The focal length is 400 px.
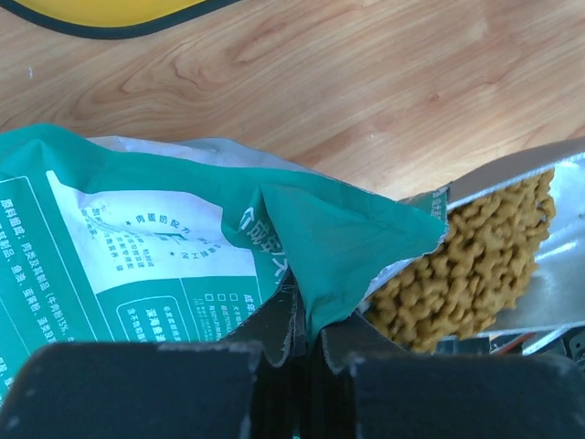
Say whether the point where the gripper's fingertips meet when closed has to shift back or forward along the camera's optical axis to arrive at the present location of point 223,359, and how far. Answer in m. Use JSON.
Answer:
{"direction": "back", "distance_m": 0.115}

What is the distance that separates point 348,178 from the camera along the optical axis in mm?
337

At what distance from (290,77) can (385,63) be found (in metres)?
0.080

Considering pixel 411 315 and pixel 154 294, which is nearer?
pixel 411 315

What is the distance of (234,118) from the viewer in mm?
308

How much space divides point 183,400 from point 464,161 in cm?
36.8

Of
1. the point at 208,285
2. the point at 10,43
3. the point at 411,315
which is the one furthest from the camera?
the point at 10,43

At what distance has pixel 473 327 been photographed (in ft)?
0.508

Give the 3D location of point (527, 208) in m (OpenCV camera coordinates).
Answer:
(0.094, -0.004, 0.152)

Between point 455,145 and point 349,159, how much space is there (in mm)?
100

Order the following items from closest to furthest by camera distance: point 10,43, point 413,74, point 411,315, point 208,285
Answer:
1. point 411,315
2. point 208,285
3. point 10,43
4. point 413,74

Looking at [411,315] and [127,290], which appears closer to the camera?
[411,315]

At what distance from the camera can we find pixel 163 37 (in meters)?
0.285

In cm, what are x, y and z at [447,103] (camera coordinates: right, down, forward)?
(13.4, -10.0, 33.6)

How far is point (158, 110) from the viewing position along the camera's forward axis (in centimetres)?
29.7

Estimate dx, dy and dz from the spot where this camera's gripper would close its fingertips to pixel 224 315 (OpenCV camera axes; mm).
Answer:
(-37, 26, 36)

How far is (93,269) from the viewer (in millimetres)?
193

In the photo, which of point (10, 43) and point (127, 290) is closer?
point (127, 290)

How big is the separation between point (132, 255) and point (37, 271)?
0.164 ft

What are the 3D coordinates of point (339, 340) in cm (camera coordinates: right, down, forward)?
(0.9, 2.4, 7.8)

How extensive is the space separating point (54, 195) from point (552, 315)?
238 mm

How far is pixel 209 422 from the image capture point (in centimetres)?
3.1

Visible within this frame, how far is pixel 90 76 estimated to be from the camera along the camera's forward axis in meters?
0.283

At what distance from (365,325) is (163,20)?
27.4 cm

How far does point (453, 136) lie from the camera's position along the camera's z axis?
345 millimetres

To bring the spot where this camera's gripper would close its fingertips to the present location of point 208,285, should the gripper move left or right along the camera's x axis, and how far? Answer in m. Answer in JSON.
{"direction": "left", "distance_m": 0.044}

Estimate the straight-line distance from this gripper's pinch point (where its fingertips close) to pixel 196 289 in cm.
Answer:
6.4
